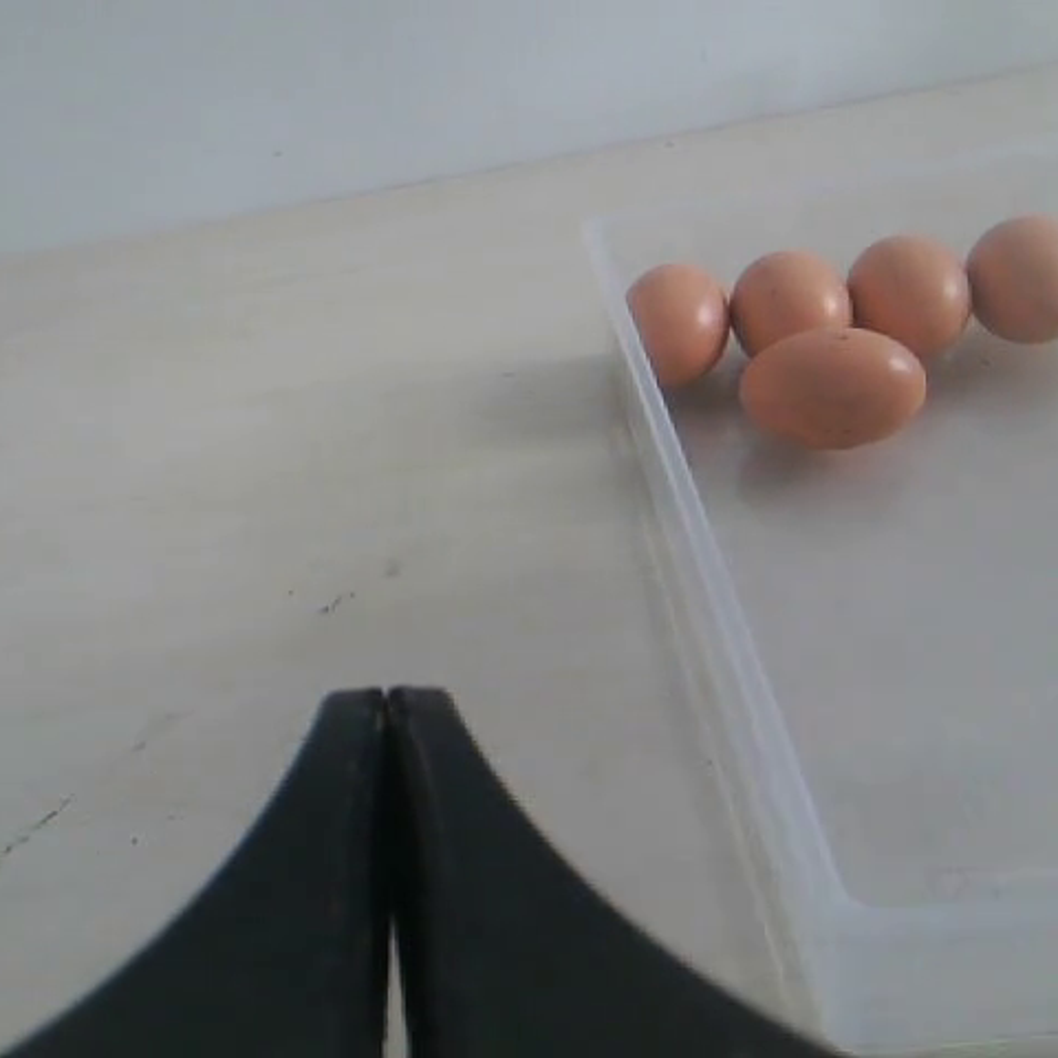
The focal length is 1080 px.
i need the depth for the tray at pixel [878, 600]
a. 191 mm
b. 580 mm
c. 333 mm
c

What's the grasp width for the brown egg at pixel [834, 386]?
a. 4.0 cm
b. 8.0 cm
a

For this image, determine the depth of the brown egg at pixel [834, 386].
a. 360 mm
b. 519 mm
a

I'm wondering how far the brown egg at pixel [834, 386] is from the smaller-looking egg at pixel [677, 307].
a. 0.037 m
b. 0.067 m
b

